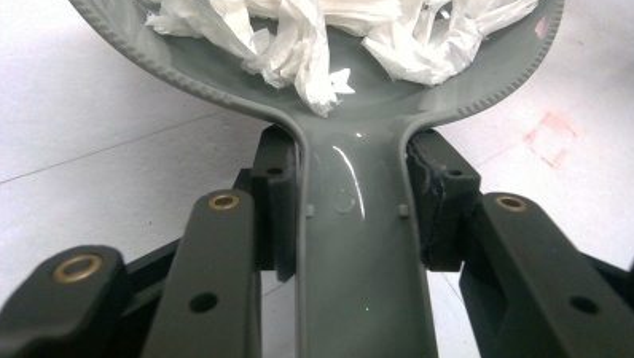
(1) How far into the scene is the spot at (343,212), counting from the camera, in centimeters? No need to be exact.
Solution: Its depth is about 8 cm.
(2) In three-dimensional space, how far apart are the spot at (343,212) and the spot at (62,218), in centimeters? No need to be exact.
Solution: Around 12 cm, point to point.
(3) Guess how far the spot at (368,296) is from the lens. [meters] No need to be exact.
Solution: Depth: 0.08 m.
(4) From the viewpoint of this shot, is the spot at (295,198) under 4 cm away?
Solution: No
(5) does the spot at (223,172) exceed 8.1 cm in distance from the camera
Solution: Yes
